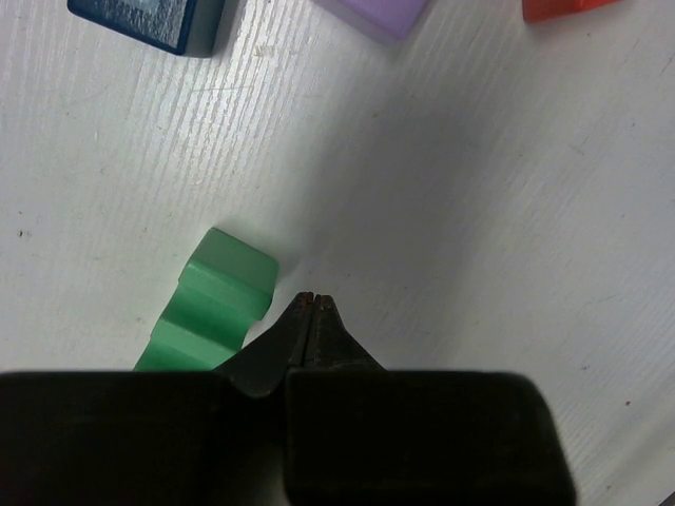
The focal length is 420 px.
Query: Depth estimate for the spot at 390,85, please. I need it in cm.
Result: 13.7
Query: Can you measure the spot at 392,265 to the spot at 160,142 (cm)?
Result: 9.6
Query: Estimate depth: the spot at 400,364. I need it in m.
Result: 0.182
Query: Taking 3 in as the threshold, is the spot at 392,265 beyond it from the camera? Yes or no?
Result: yes
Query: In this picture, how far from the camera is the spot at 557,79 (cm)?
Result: 13.7
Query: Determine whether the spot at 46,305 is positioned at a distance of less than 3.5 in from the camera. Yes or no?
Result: no
